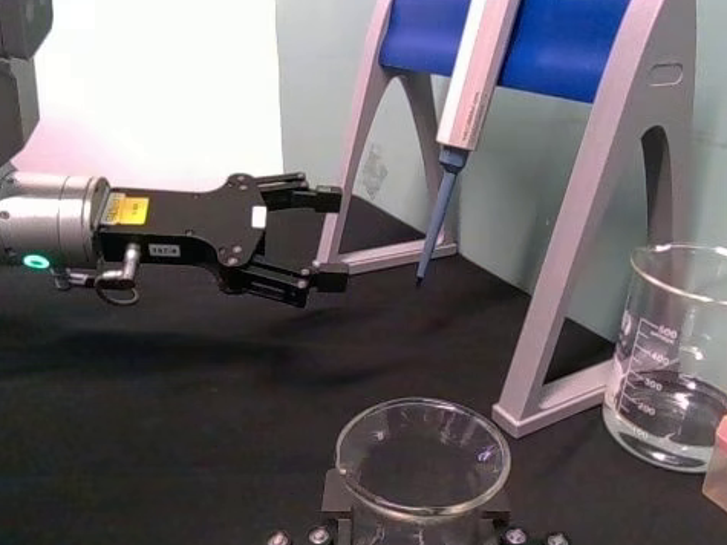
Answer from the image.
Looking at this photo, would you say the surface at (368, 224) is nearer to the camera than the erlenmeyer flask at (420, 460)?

no

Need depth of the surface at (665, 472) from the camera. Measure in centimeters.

Around 35.3 cm.

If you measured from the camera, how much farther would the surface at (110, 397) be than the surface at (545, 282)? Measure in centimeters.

Estimated 5.7 cm.

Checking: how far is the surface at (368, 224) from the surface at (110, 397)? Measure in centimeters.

Straight line: 41.4 cm.

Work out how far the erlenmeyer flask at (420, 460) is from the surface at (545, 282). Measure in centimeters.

Somewhere around 23.0 cm.

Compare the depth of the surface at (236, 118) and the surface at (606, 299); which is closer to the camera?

The surface at (606, 299) is nearer the lens.

